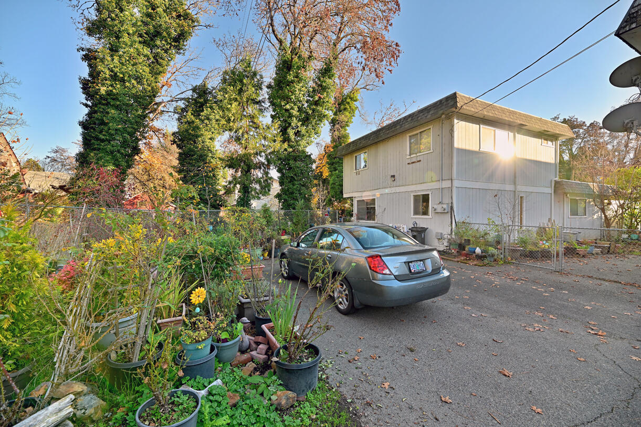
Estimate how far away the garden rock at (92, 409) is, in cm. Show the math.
Endpoints: (74, 407), (107, 407)
Physical size: about 24.9 cm
Size in pixels = 107 - 74 = 33 px
Focal length: about 250 px
Distance from the camera = focal length * physical size / size in pixels = 250 * 24.9 / 33 = 188.6 cm
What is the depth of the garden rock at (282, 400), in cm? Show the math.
Endpoints: (271, 400), (296, 400)
Physical size: about 20.1 cm
Size in pixels = 296 - 271 = 25 px
Distance from the camera = focal length * physical size / size in pixels = 250 * 20.1 / 25 = 201.0 cm
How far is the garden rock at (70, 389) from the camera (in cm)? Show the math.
Endpoints: (53, 390), (88, 388)
Physical size: about 31.8 cm
Size in pixels = sqrt((88 - 53)^2 + (390 - 388)^2) = 35 px
Distance from the camera = focal length * physical size / size in pixels = 250 * 31.8 / 35 = 227.1 cm
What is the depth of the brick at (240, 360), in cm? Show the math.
Endpoints: (230, 362), (251, 358)
Physical size: about 23.1 cm
Size in pixels = sqrt((251 - 230)^2 + (362 - 358)^2) = 21 px
Distance from the camera = focal length * physical size / size in pixels = 250 * 23.1 / 21 = 275.0 cm
